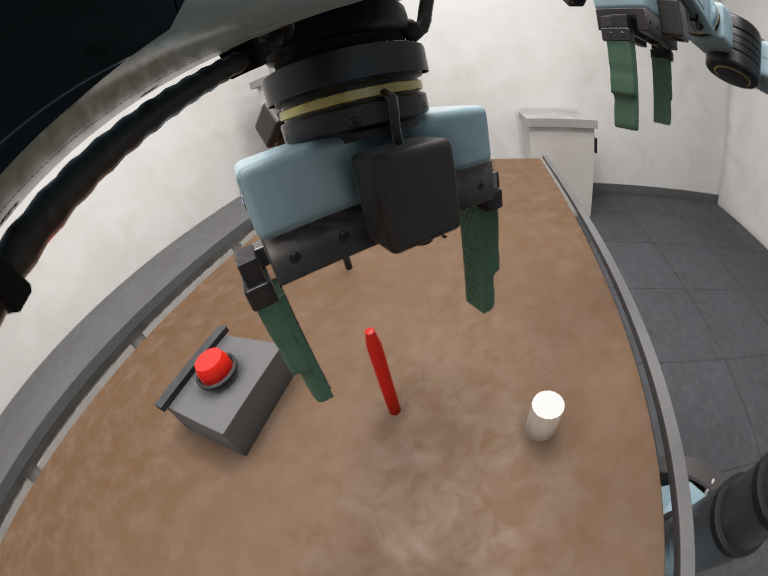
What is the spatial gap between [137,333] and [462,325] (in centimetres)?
142.6

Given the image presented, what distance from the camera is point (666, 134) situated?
2.010 m

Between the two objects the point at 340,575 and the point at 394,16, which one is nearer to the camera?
the point at 394,16

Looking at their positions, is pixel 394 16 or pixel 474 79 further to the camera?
pixel 474 79

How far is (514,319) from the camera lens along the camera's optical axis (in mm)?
464

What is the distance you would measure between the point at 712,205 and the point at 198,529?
4489mm

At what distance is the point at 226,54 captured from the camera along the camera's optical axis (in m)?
0.063

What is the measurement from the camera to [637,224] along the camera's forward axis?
6.773 feet

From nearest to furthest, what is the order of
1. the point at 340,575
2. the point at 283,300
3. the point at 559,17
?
the point at 283,300 < the point at 340,575 < the point at 559,17

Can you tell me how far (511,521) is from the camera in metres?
0.233

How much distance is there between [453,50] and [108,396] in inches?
130.96

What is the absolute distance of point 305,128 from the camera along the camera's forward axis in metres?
0.101

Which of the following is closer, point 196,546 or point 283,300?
point 283,300

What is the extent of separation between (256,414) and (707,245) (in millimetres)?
3132

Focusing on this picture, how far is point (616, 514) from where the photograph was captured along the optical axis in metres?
0.197

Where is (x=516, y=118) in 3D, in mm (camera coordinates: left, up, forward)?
(-1273, 1628, 2558)

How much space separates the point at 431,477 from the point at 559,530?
15.0 centimetres

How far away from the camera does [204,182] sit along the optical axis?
2.332m

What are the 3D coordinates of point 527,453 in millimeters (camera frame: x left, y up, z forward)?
(-157, -181, 289)

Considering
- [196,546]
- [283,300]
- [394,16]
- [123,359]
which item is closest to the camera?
[394,16]

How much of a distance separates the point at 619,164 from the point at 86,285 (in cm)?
459.5

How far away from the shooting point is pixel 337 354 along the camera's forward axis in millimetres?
483

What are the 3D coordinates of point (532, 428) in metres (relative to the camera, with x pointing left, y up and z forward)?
(-0.161, -0.152, 0.293)
